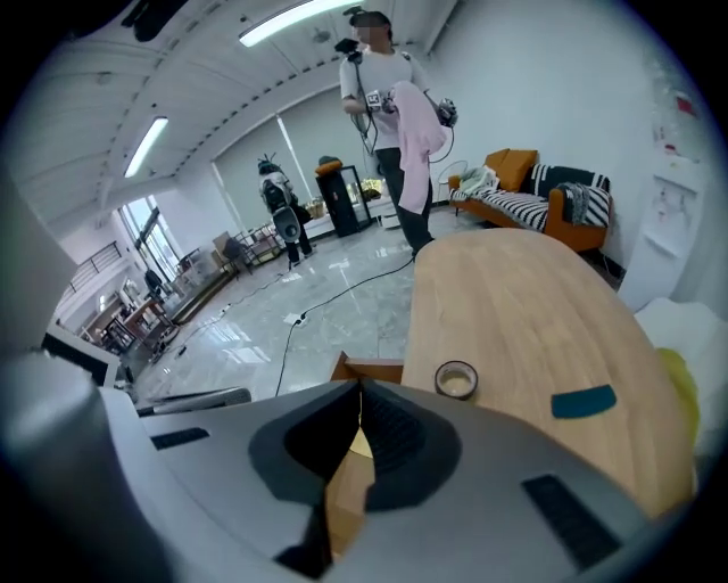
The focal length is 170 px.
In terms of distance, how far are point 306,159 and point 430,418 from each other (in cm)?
360.6

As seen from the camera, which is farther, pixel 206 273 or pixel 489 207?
pixel 206 273

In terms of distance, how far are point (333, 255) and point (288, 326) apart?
119.4 cm

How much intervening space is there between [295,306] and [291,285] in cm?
49.2

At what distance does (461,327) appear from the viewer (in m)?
0.275

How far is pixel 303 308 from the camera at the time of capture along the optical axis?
53.43 inches

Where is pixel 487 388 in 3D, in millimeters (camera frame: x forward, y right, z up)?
(183, 165, -124)

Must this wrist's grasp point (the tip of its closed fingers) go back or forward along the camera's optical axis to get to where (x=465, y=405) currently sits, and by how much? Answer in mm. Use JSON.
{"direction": "back", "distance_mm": 40}

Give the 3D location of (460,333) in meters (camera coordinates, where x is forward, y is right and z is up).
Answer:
(0.267, 0.165, -0.063)

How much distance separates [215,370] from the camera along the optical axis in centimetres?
102.7

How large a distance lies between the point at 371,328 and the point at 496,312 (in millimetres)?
733

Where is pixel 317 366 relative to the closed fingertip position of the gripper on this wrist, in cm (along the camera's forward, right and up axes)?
(74.4, -23.1, -31.4)

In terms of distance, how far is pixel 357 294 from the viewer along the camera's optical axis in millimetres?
1272

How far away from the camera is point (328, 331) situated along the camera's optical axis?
1039 millimetres

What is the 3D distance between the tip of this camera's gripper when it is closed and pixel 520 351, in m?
0.263

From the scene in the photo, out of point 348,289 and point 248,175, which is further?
point 248,175

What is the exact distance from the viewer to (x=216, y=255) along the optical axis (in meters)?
3.276

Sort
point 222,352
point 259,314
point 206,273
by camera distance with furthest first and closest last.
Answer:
point 206,273 → point 259,314 → point 222,352

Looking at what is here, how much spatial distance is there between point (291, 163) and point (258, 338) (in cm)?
306.5

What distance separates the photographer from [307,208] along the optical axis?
299.1 cm

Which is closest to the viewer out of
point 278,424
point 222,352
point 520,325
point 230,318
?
point 278,424

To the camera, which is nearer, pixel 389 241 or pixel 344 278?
pixel 344 278

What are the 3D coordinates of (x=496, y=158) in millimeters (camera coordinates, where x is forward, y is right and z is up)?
(1322, 1488, 1535)

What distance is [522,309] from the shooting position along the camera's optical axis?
0.820 ft

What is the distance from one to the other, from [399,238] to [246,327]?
1.865m

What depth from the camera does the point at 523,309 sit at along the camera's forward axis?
249 mm

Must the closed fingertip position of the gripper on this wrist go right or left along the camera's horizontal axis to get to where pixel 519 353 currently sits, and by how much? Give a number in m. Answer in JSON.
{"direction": "right", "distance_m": 0.240}
